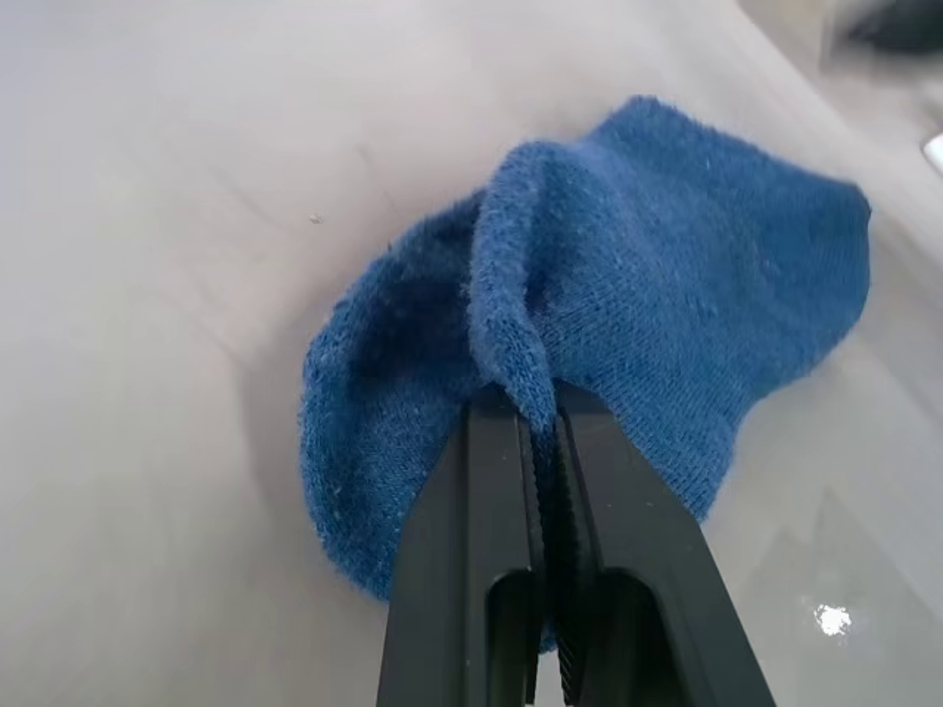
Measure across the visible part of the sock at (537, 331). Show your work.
Actual span ≈ 8.2 cm
Endpoints: (409, 232), (724, 476)
Span in the image = sqrt((724 - 409)^2 + (476 - 232)^2) = 398 px
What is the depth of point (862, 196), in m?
0.177
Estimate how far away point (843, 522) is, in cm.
14.9
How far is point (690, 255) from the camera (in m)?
0.144
